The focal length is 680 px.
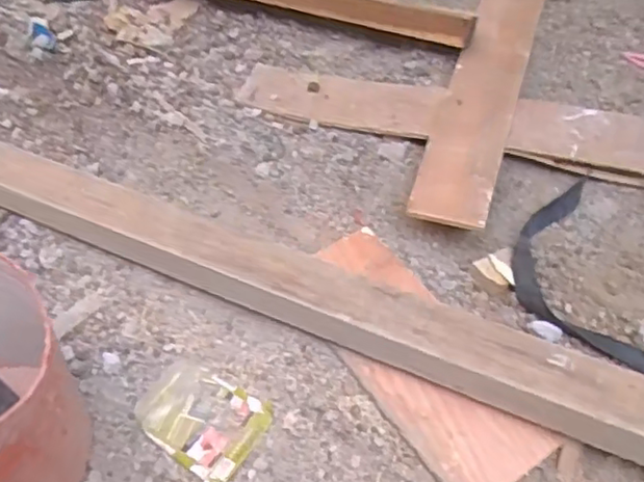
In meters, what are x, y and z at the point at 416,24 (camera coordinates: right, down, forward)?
(0.126, -0.289, 0.903)

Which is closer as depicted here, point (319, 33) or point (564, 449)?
point (564, 449)

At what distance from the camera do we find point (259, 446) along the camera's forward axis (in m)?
0.604

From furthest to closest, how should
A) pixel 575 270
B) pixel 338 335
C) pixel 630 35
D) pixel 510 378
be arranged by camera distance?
1. pixel 630 35
2. pixel 575 270
3. pixel 338 335
4. pixel 510 378

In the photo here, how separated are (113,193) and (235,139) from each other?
174 millimetres

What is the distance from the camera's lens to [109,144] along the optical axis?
0.864 m

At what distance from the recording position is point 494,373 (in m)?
0.570

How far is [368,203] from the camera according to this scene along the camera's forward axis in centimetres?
77.7

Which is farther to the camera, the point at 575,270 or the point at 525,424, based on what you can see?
the point at 575,270

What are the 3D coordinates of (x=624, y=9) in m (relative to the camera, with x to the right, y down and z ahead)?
(0.437, -0.334, 0.974)

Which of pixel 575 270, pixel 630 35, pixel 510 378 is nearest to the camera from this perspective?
pixel 510 378

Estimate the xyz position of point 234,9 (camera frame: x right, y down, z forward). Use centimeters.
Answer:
(-13.1, -34.7, 101.7)

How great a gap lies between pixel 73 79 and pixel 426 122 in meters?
0.488

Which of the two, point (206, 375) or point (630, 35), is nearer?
point (206, 375)

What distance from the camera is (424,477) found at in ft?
1.901

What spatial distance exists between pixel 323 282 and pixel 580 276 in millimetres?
273

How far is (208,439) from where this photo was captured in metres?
0.607

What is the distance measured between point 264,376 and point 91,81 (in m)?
0.521

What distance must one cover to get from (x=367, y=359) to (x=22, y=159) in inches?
17.75

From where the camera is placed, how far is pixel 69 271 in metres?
0.738

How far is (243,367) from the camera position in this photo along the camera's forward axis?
650 mm

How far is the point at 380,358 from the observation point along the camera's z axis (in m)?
0.622

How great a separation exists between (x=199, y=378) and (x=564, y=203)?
441 mm
